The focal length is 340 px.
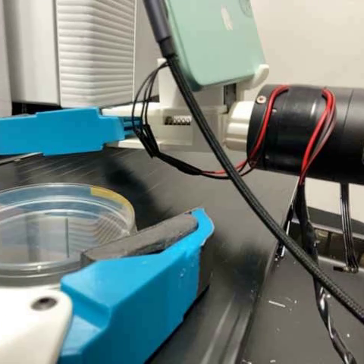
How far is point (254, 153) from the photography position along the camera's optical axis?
221 mm

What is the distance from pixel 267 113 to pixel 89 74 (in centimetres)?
31.0

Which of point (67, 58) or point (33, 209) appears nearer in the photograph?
point (33, 209)

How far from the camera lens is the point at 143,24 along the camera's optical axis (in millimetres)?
619

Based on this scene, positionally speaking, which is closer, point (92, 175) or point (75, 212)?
point (75, 212)

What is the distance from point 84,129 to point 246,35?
0.145m

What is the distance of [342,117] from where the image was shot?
0.199 meters

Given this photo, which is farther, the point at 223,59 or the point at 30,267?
the point at 223,59

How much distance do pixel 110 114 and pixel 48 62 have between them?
0.735 ft

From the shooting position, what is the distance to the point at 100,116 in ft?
0.886

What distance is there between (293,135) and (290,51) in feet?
2.224

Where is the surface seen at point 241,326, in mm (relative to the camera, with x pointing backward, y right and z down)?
(-150, 25, 62)

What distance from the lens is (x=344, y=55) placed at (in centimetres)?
76.8

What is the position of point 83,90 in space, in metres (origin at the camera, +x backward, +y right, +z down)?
(-0.453, -0.133, -0.123)

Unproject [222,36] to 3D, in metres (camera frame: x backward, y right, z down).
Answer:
(-0.210, 0.024, -0.088)

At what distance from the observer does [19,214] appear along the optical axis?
206 millimetres

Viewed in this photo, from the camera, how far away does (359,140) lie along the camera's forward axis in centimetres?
19.4

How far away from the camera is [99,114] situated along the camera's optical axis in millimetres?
272

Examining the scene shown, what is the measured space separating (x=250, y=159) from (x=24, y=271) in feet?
0.493

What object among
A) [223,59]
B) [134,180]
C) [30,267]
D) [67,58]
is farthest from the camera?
[67,58]

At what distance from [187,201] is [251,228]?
6.1 centimetres

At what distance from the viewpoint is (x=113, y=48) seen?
0.506 meters

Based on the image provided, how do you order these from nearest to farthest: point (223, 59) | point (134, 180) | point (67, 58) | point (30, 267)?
point (30, 267) < point (223, 59) < point (134, 180) < point (67, 58)
